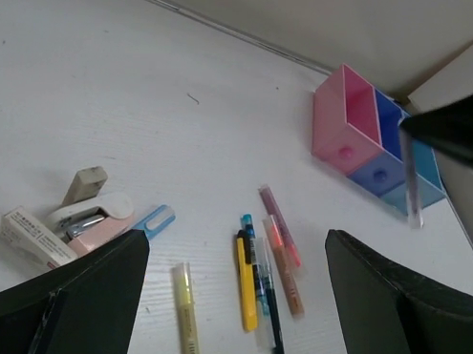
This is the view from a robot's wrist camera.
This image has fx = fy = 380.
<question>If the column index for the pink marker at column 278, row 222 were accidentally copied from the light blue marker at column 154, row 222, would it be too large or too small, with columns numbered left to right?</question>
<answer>Too small</answer>
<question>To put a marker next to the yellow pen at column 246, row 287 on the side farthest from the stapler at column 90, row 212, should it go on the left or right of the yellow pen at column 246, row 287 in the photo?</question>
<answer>Right</answer>
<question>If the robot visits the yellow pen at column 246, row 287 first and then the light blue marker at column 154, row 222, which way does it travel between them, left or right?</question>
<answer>Left</answer>
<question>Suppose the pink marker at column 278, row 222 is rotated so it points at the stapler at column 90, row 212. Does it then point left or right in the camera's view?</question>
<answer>Left</answer>
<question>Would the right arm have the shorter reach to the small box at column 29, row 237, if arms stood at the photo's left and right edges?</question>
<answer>No</answer>
